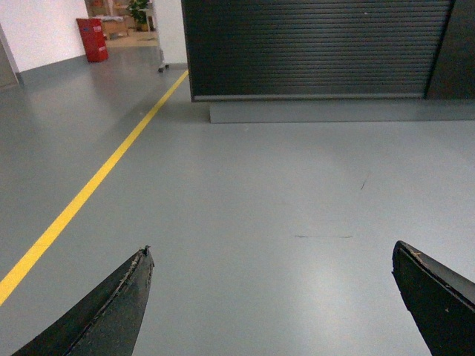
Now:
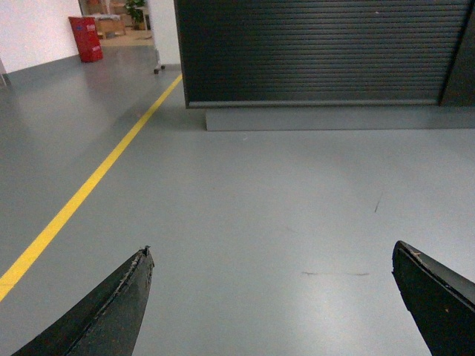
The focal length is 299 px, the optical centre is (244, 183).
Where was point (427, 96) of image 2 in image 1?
[413, 90]
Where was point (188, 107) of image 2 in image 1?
[193, 101]
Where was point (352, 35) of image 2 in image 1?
[344, 34]
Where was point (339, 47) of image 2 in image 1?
[333, 44]
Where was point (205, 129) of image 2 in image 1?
[209, 122]
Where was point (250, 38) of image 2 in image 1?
[251, 37]
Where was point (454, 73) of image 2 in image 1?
[438, 68]
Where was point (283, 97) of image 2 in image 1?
[282, 91]
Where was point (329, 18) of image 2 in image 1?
[324, 19]
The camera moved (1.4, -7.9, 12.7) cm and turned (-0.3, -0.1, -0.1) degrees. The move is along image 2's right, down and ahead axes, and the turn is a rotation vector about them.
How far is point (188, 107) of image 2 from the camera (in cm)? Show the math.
Same point in image 1: (193, 101)
Lens distortion: small
With the camera's turn undone = (193, 101) rotated by (0.3, 0.1, 0.1) degrees = (194, 99)
Parallax in y = 99 - 107 = -8 px, too small to triangulate
Depth ≈ 157.1 cm
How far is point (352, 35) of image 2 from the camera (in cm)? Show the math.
Same point in image 1: (344, 34)
Lens distortion: small
With the camera's turn undone = (344, 34) rotated by (0.3, 0.1, 0.1) degrees = (345, 32)
Parallax in x = 345 - 352 = -7 px, too small to triangulate
Depth ≈ 139.3 cm
